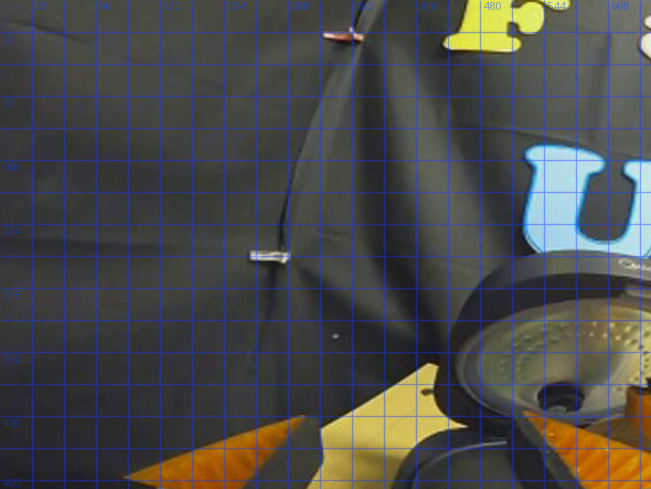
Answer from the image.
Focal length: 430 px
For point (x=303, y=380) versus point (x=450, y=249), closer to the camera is point (x=450, y=249).
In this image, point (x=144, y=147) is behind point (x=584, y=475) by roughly 0.74 m.
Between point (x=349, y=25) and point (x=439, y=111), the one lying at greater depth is point (x=349, y=25).
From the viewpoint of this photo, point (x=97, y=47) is 0.68 m away.
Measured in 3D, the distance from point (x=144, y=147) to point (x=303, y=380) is 0.78 m.
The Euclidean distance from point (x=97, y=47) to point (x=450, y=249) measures 0.91 m.
